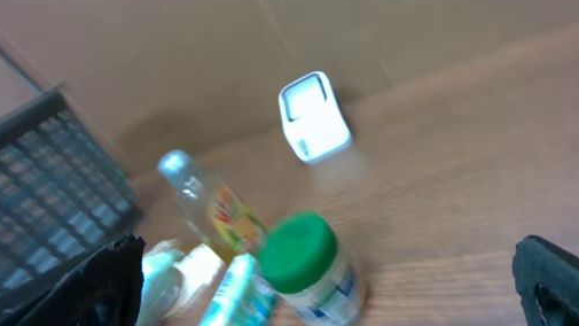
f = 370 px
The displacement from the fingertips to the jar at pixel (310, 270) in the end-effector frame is 0.022 m to the left, 0.149 m down and 0.134 m forward.
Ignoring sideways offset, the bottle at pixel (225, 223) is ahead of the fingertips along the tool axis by 0.234 m.
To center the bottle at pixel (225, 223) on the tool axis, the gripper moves 0.120 m to the left and 0.189 m down.
